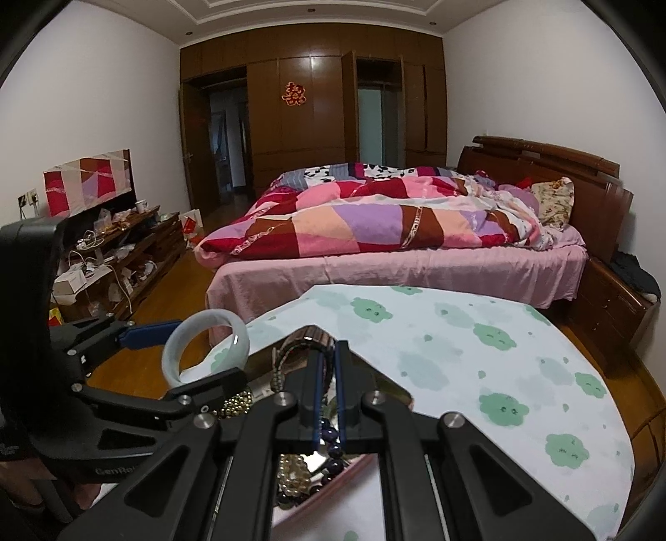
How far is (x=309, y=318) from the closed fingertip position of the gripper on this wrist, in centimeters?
23.5

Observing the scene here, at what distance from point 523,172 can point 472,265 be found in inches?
55.18

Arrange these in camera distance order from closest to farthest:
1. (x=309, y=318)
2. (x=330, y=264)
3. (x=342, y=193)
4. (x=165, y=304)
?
(x=309, y=318), (x=330, y=264), (x=342, y=193), (x=165, y=304)

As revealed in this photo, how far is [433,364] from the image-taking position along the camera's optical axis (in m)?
0.281

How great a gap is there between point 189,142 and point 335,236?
120.37 inches

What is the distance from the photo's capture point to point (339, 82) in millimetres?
2460

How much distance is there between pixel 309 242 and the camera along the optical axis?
2.856 ft

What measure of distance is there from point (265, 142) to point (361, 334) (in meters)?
3.198

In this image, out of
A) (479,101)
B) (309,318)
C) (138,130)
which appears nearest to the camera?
(309,318)

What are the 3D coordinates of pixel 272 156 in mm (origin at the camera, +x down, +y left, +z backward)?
(-1624, 677, -2916)

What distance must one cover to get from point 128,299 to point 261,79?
289.4 cm

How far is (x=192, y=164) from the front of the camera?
2.818 m

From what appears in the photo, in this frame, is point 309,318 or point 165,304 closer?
point 309,318

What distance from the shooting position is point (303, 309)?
0.383 meters

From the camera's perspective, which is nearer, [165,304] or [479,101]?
[165,304]

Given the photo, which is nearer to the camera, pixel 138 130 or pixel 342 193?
pixel 342 193

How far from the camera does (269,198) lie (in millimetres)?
1402

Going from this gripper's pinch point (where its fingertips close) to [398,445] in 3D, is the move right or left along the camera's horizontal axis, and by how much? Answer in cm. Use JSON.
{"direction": "right", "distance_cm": 1.9}

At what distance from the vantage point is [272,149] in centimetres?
286.2

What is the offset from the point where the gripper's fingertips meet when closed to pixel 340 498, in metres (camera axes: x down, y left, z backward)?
(0.143, -0.012, -0.029)

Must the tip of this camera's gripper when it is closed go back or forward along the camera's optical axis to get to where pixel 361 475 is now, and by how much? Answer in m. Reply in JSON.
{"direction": "forward", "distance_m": 0.048}

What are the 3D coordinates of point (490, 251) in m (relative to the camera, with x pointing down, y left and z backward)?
(-0.138, -0.696, -0.910)

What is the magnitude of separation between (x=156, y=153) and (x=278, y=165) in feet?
5.050

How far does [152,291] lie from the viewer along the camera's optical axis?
1.615 m

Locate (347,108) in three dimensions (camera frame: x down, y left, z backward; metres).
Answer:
(-2.169, -0.274, -2.608)

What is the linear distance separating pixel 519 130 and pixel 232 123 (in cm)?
440.7

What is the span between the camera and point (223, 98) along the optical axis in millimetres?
3264
